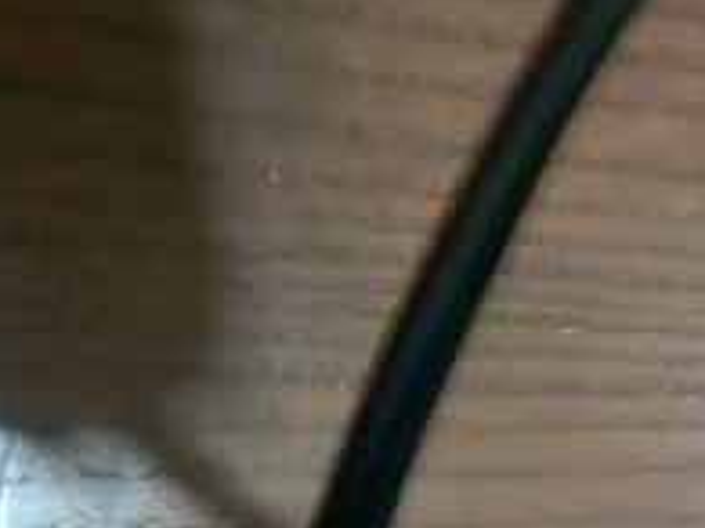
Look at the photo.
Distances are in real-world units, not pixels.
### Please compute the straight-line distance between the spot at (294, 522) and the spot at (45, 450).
Approximately 3 centimetres

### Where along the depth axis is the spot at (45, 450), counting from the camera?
Approximately 10 centimetres

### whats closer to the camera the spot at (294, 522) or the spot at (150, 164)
The spot at (150, 164)

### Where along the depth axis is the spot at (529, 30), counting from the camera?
Approximately 10 centimetres

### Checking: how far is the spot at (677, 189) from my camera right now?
Approximately 12 centimetres

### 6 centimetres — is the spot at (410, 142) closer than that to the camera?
No

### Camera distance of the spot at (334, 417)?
Approximately 12 centimetres

